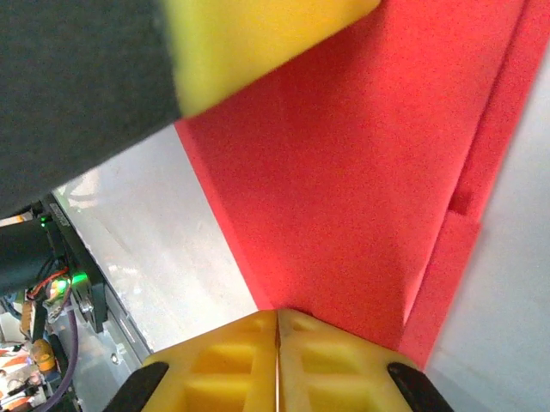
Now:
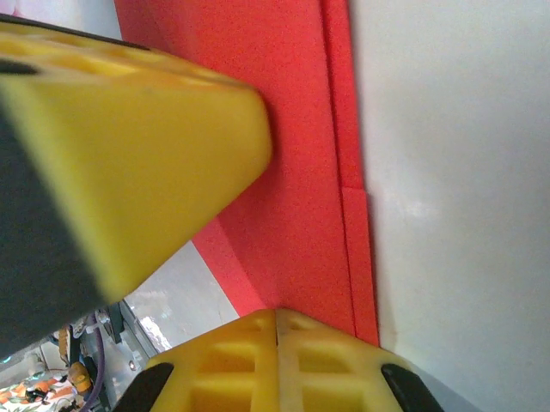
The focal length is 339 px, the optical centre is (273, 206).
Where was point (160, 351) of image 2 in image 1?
[154, 352]
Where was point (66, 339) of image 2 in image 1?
[30, 315]
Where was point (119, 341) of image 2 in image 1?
[101, 330]
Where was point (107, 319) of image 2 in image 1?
[90, 308]
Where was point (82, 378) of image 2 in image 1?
[47, 357]
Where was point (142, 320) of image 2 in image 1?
[135, 316]
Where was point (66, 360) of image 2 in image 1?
[28, 335]
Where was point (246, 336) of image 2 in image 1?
on the gripper
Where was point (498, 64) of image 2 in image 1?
out of view
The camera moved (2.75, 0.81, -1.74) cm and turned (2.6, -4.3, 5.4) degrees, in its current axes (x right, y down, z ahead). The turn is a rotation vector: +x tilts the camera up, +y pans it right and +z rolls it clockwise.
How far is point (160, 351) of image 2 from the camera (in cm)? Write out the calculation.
Same point in image 1: (154, 352)
Lens distortion: small
Corrected for the turn = (154, 352) rotated by (-2.6, 4.3, -5.4) degrees = (194, 377)
Disparity in x = 194 − 160 = 34 px
Pixels from centre = 194 − 273 = -79 px
Depth = (focal length × move right − pixels from centre × move ahead) / disparity = (339 × 2.75 − (-79) × (-1.74)) / 34 = (932.25 − 137.46) / 34 = 794.79 / 34 = 23.4 cm
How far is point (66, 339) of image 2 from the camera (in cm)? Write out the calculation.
Same point in image 1: (30, 315)
Lens distortion: small
Corrected for the turn = (30, 315) rotated by (-2.6, 4.3, -5.4) degrees = (74, 347)
Disparity in x = 74 − 66 = 8 px, too small to triangulate
Depth by eye ≈ 69.0 cm
